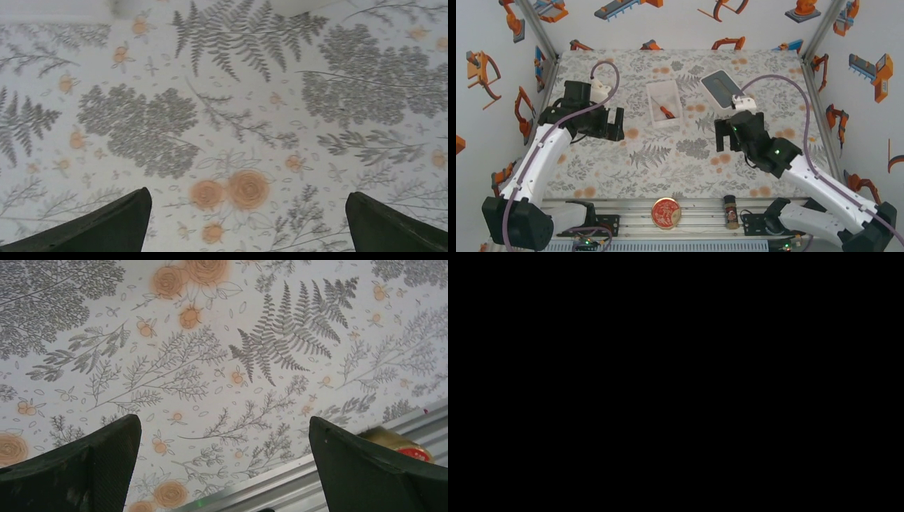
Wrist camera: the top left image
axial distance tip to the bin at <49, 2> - 206 mm
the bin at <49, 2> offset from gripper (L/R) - 182 mm left
